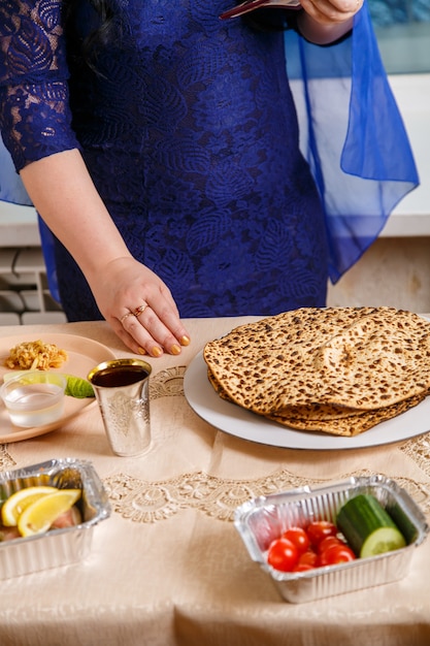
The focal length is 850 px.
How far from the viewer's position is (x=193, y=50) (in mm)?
1586

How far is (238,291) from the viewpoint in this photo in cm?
178

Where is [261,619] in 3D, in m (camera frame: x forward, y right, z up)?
(0.85, 0.05, -0.30)

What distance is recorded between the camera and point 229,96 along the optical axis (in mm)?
1638

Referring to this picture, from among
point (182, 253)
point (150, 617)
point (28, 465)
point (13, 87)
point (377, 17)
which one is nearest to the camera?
point (150, 617)

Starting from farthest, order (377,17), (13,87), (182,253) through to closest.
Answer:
(377,17)
(182,253)
(13,87)

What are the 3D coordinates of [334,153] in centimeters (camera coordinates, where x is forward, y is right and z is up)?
(198, 28, 39)

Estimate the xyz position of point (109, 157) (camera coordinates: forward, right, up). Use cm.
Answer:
(169, -21, 33)

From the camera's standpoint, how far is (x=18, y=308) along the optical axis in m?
2.96

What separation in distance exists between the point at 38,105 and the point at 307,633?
102cm

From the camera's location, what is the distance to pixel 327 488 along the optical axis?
95 cm

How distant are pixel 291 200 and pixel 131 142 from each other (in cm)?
36

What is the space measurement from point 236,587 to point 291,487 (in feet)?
0.62

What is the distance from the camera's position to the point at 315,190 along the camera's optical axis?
74.2 inches

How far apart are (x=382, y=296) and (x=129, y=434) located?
168 centimetres

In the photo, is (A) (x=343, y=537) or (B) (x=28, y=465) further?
(B) (x=28, y=465)

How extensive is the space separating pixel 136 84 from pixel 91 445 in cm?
75

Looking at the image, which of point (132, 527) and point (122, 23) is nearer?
point (132, 527)

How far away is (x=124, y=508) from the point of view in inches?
40.8

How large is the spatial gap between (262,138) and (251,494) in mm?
889

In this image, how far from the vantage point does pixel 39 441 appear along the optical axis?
1207mm

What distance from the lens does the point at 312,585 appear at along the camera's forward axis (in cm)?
85

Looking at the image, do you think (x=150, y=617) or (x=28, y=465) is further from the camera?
(x=28, y=465)
